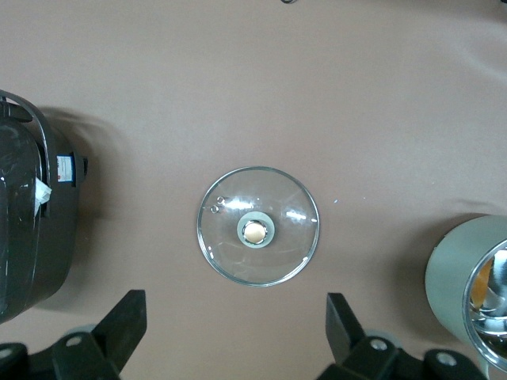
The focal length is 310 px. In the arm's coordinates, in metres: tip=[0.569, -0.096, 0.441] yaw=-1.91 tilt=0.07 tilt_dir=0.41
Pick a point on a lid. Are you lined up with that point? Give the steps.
Lid: pixel (257, 218)
Where the gripper would land: (261, 218)
Error right in the image ≈ -0.007 m
Error up in the image ≈ 0.001 m
Image right, in the arm's axes = (cos(yaw), sin(yaw)) = (cos(-1.91), sin(-1.91)) = (-0.333, -0.943)
Image up, in the arm's axes = (-sin(yaw), cos(yaw)) = (0.943, -0.333)
Move = error right · image right + error up · image up = -0.007 · (-0.333, -0.943) + 0.001 · (0.943, -0.333) = (0.003, 0.006) m
New position = tip + move = (0.569, -0.096) + (0.003, 0.006) = (0.572, -0.090) m
Length of the move = √(0.003² + 0.006²) = 0.007 m
Lined up (within 0.02 m)? 0.007 < 0.02, so yes
